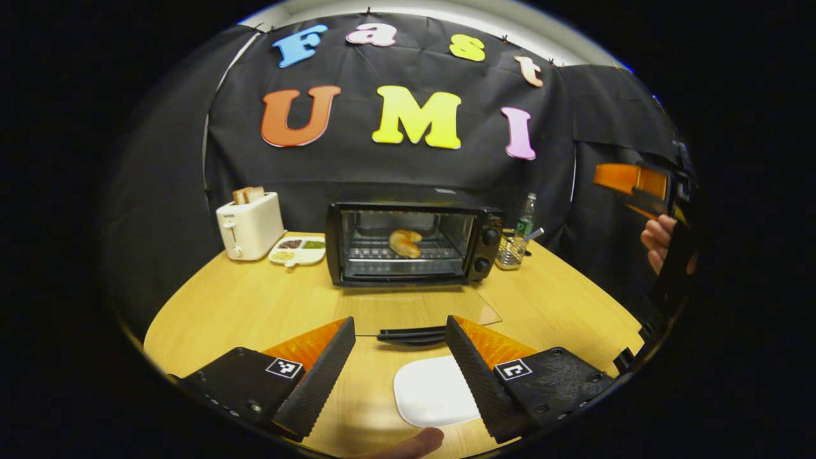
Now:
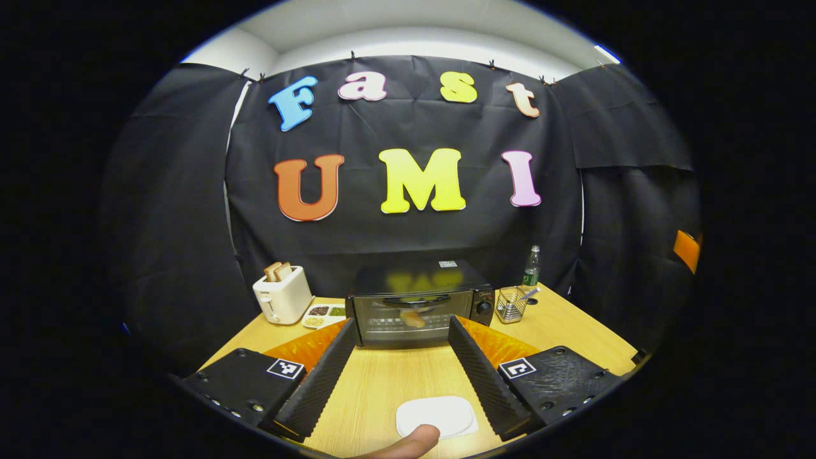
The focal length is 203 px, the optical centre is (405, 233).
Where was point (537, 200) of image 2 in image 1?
[531, 155]
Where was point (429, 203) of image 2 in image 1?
[423, 138]
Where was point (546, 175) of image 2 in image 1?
[542, 138]
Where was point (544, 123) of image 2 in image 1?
[546, 94]
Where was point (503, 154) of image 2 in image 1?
[503, 109]
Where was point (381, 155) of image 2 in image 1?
[380, 90]
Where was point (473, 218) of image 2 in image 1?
[466, 160]
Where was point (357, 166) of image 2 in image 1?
[353, 97]
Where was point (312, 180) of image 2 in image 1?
[302, 108]
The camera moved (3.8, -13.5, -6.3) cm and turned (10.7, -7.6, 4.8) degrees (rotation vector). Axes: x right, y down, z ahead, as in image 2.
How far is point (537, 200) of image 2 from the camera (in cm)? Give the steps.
In image 1: (531, 155)
Lens distortion: too large to triangulate
Depth ≈ 78.2 cm
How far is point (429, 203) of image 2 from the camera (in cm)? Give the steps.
In image 1: (423, 138)
Lens distortion: too large to triangulate
Depth ≈ 80.8 cm
